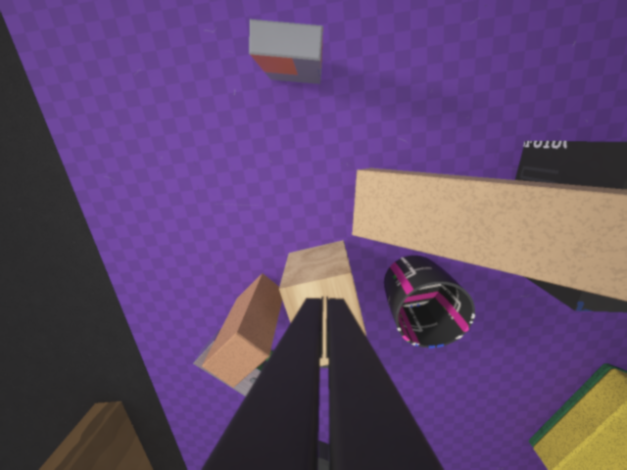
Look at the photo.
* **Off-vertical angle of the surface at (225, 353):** 89°
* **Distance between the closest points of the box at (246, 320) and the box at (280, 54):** 142 millimetres
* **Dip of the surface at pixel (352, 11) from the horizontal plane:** 0°
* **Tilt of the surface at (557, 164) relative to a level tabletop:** 90°
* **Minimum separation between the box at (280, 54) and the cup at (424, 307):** 138 millimetres
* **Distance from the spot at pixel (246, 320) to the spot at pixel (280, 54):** 145 millimetres
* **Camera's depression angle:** 71°
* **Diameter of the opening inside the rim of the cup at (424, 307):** 48 millimetres
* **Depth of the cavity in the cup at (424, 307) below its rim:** 44 millimetres
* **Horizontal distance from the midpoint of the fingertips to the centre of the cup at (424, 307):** 87 millimetres
